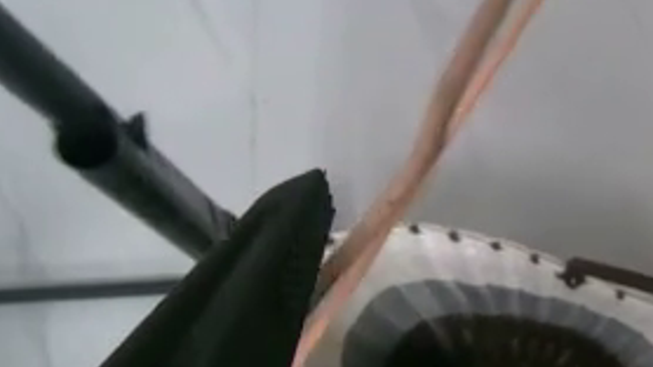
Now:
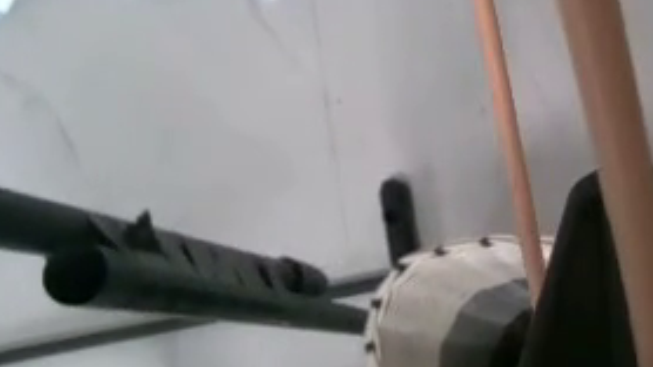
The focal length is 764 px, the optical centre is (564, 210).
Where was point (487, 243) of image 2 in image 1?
[414, 229]
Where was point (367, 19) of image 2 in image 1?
[305, 26]
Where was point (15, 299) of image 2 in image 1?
out of view
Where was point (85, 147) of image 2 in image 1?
out of view
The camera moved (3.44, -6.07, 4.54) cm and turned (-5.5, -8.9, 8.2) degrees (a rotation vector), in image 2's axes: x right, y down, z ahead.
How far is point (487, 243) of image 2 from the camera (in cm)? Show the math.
Same point in image 1: (414, 229)
Lens distortion: small
With the camera's turn undone = (414, 229) rotated by (5.5, 8.9, -8.2) degrees = (533, 168)
Disparity in y = 168 − 243 = -75 px
Pixels from centre = 168 − 210 = -42 px
Depth = (focal length × move down − pixels from centre × move ahead) ÷ disparity = (764 × (-6.07) − (-42) × 4.54) ÷ (-75) = (-4637.48 − (-190.68)) ÷ (-75) = -4446.8 ÷ (-75) = 59.3 cm
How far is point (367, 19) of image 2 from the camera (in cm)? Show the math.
Same point in image 1: (305, 26)
Lens distortion: small
With the camera's turn undone = (305, 26) rotated by (5.5, 8.9, -8.2) degrees = (399, -14)
Disparity in y = -14 − 19 = -33 px
Pixels from centre = -14 − 210 = -224 px
Depth = (focal length × move down − pixels from centre × move ahead) ÷ disparity = (764 × (-6.07) − (-224) × 4.54) ÷ (-33) = (-4637.48 − (-1016.96)) ÷ (-33) = -3620.52 ÷ (-33) = 109.7 cm
